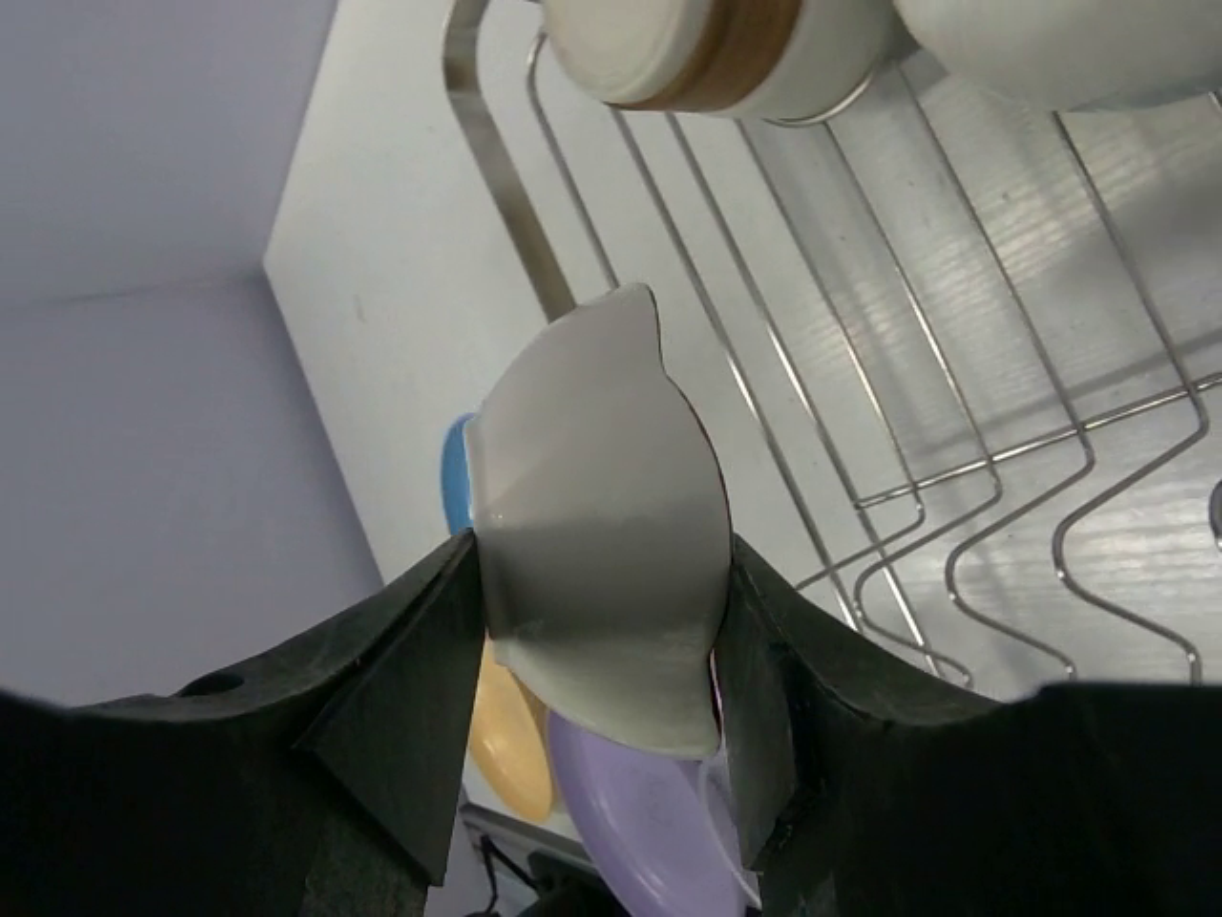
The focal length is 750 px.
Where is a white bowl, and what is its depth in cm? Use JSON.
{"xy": [600, 507], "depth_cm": 13.1}
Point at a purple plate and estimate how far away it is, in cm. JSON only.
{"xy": [634, 803], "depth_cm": 54.3}
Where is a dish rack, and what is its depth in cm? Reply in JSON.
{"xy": [940, 300], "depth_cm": 26.3}
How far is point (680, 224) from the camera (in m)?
0.350
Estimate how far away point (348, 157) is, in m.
0.627
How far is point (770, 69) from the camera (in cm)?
20.6
